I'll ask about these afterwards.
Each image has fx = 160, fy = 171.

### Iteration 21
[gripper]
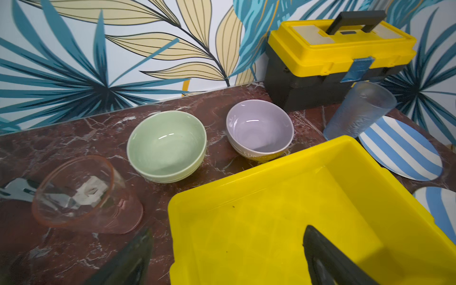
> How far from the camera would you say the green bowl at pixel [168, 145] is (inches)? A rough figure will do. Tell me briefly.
Looks like 15 inches.

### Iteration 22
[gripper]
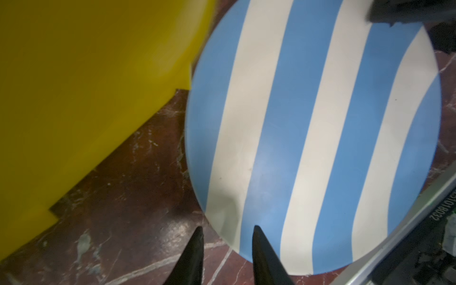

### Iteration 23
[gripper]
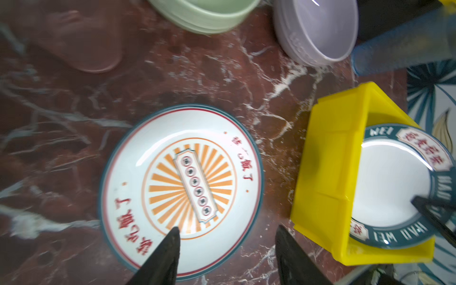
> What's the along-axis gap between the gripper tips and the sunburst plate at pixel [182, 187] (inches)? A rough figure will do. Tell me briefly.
4 inches ahead.
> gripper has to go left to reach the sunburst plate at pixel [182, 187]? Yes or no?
Yes

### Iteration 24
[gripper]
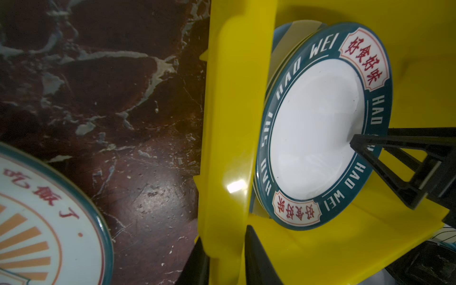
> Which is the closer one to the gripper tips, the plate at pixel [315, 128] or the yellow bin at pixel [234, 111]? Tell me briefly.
The yellow bin, it's closer.

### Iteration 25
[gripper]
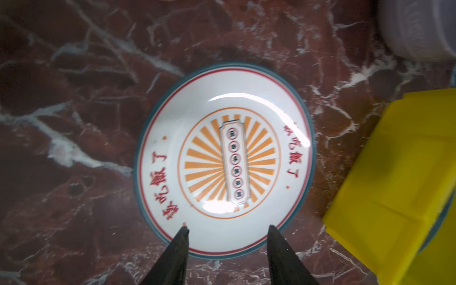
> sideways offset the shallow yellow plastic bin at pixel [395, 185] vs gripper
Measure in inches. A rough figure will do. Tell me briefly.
8 inches right, roughly.
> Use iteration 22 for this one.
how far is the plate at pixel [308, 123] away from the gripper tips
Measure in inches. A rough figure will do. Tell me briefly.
3 inches.
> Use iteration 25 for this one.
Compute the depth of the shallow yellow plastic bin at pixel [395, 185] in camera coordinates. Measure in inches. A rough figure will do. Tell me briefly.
Roughly 8 inches from the viewpoint.
